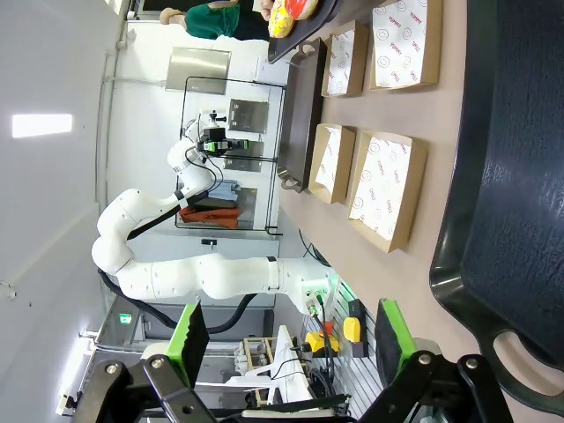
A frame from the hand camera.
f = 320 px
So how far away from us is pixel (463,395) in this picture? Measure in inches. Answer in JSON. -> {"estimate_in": 3.0}
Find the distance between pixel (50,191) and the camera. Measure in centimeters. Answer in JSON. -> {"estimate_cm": 247.2}
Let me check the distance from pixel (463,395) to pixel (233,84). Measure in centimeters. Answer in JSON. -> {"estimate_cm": 439.3}
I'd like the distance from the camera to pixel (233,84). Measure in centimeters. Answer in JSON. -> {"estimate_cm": 398.5}
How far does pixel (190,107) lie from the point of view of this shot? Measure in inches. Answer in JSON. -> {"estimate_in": 156.0}
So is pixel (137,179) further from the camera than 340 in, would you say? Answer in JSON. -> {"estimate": false}
